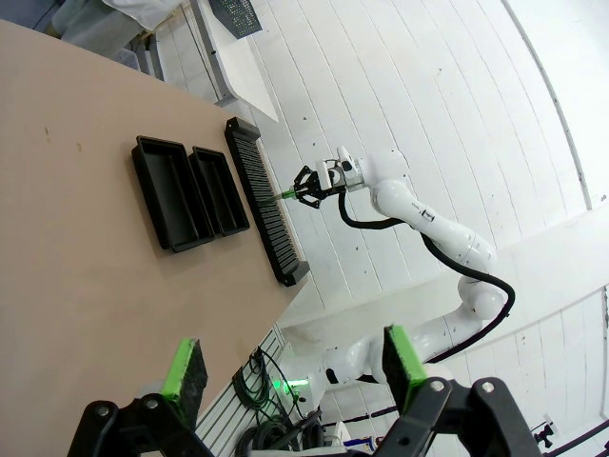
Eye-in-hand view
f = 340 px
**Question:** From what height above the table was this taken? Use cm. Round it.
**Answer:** 33 centimetres

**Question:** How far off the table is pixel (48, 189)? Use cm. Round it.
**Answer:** 0 centimetres

